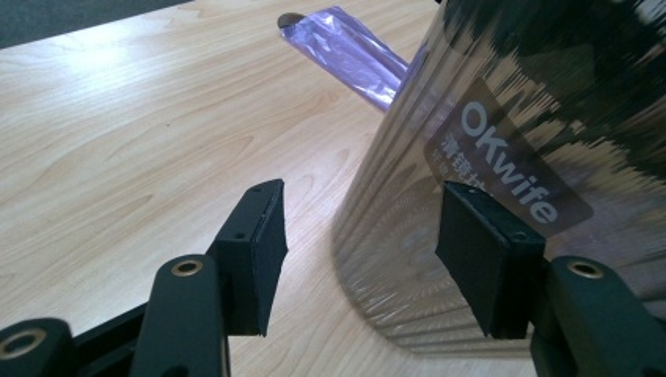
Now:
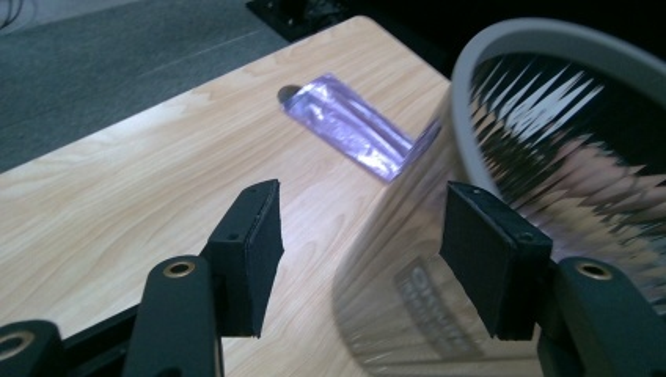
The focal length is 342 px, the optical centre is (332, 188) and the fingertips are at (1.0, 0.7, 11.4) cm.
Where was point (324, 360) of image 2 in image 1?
[318, 308]
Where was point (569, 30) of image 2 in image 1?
out of view
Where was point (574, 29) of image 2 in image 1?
out of view
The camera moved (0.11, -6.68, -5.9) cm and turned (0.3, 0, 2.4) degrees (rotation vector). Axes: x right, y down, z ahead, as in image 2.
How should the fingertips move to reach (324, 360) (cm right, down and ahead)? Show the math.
Match in image 1: (318, 308)
Lens distortion: small
Corrected for the turn = (318, 308) rotated by (-0.3, 0, -2.4) degrees = (323, 310)
Shift in y = 310 - 360 = -50 px
Pixels from centre = 310 - 188 = 122 px
Depth = (focal length · move down - pixels from centre · move ahead) / shift = (342 · (-6.68) - 122 · (-5.9)) / (-50) = (-2284.56 - (-719.8)) / (-50) = -1564.76 / (-50) = 31.3 cm
Right of the camera = (x - centre x) · depth / focal length = (324 - 332) · 31.3 / 342 = -0.7 cm
Down from the camera = (y - centre y) · depth / focal length = (360 - 188) · 31.3 / 342 = 15.7 cm
Offset = (right, down, depth) - fingertips = (-0.7, 15.7, 31.3) - (1.0, 0.7, 11.4) = (-1.7, 15.0, 19.9) cm
Between the fingers? no
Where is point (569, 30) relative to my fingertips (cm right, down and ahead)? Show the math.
Match in image 1: out of view, so can't triangulate
Depth by eye ≈ 19.9 cm
Right of the camera ≈ 13.9 cm
Down from the camera ≈ -9.3 cm
Offset = (right, down, depth) - fingertips = (13.9, -9.3, 19.9) - (1.0, 0.7, 11.4) = (12.9, -10.0, 8.5) cm
Between the fingers? no
